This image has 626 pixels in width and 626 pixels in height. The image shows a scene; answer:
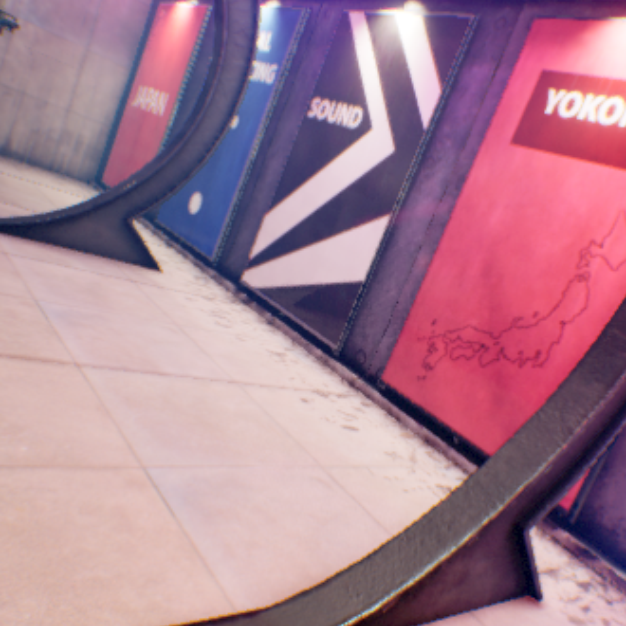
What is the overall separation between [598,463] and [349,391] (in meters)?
2.97

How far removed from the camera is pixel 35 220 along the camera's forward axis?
27.2 ft

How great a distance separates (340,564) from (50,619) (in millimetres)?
1686

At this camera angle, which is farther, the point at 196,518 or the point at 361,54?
the point at 361,54

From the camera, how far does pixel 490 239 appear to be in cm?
626

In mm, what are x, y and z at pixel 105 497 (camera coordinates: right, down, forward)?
(-1145, 1041, 3506)

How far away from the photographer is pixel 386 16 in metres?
8.21

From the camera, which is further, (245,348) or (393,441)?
(245,348)

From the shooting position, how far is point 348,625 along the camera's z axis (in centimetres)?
283

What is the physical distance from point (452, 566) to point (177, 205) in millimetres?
9876

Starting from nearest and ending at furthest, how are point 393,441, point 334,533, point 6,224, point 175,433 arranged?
point 334,533 → point 175,433 → point 393,441 → point 6,224

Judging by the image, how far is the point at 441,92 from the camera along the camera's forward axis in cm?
720

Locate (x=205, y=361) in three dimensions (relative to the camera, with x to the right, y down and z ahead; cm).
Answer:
(-106, 50, 633)

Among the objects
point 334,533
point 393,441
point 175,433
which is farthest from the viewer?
point 393,441

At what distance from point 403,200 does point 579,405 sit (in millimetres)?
4502

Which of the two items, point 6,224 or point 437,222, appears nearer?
point 437,222

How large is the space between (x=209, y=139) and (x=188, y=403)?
5.22m

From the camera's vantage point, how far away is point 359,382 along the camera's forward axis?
737 centimetres

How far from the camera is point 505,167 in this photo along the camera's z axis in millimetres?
6277

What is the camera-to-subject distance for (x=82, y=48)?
14725 millimetres

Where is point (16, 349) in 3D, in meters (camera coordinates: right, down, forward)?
(-2.28, 0.29, 4.95)

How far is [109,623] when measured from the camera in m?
2.66

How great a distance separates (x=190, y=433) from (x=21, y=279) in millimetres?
3173
